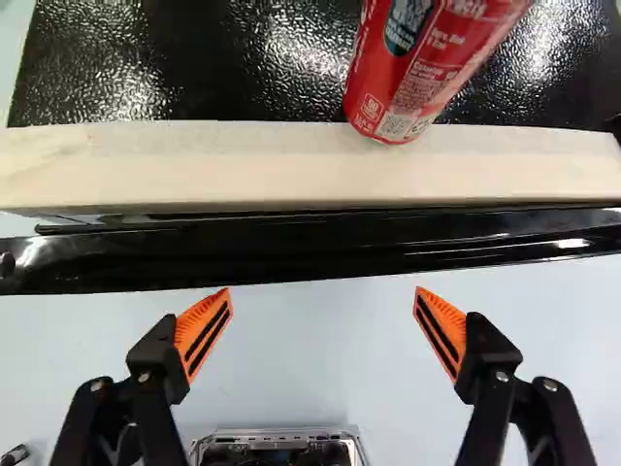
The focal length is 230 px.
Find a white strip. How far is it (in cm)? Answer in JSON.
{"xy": [201, 165], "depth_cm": 13.4}
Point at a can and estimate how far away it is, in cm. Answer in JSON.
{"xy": [419, 49], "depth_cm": 8.4}
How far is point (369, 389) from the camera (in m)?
0.885
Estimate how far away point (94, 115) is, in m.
0.137
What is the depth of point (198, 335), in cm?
13.7
